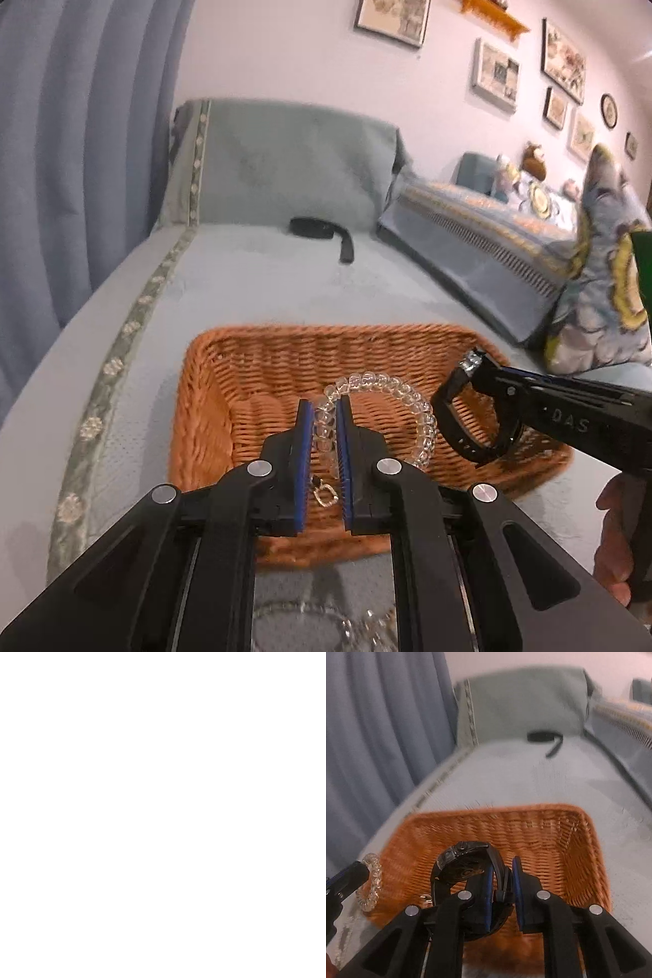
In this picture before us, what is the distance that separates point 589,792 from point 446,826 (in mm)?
312

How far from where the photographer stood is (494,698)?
2.653 feet

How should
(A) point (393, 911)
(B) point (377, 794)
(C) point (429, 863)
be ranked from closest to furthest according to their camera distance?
(A) point (393, 911) < (C) point (429, 863) < (B) point (377, 794)

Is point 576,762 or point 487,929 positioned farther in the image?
point 576,762

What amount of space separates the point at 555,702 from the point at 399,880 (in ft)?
3.276

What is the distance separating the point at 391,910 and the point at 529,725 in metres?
0.958

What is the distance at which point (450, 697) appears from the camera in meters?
0.929

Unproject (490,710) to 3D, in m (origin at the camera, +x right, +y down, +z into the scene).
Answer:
(-0.005, -0.592, 0.846)

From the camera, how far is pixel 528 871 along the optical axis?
20.8 cm

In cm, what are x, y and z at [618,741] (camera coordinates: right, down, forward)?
(44.3, -26.6, 43.2)

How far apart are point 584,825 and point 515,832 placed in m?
0.096

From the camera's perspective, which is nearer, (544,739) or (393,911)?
(393,911)

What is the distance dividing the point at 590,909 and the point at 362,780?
65.2cm

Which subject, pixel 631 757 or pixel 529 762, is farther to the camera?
pixel 529 762

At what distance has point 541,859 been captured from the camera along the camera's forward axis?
0.218 m

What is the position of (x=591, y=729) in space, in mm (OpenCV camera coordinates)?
(494, -434, 654)

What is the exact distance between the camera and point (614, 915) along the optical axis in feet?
0.445

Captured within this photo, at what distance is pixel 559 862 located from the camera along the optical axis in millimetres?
206

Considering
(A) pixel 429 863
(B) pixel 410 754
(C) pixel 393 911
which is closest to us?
(C) pixel 393 911

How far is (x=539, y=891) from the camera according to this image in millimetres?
78

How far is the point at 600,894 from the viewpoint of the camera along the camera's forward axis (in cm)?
11.0

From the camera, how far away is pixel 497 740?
0.909 metres

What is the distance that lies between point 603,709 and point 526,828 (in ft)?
2.449
